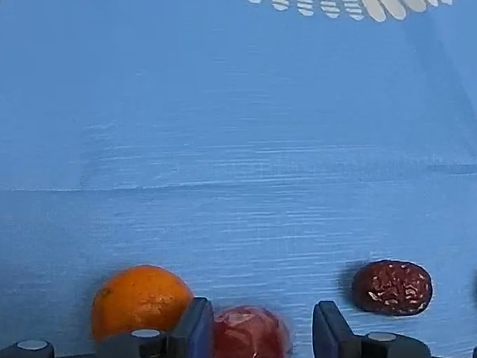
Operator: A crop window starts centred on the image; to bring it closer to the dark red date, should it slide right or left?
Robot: right
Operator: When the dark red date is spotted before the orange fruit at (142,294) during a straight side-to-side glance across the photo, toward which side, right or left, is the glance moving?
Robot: left
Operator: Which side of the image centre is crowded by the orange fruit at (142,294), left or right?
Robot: left
